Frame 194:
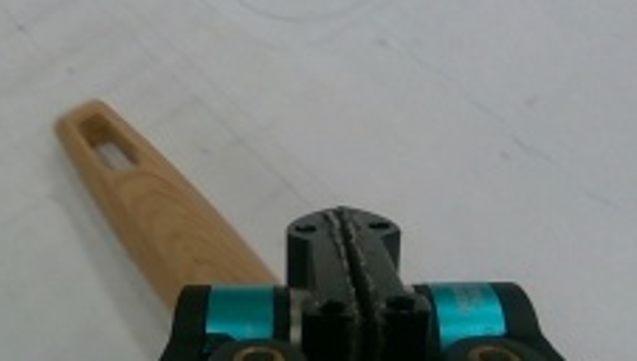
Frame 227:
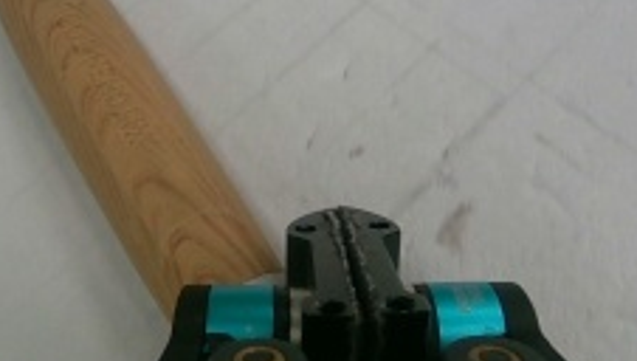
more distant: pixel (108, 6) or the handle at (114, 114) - Pixel (108, 6)
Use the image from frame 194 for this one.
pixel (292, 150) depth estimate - 170 mm
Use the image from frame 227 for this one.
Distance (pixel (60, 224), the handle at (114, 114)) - 32 mm
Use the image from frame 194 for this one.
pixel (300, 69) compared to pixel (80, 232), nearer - Pixel (80, 232)
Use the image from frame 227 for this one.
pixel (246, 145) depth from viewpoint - 129 mm
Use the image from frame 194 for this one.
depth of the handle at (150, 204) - 148 mm
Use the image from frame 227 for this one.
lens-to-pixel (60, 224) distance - 119 mm
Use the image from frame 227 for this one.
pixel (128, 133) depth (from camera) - 99 mm
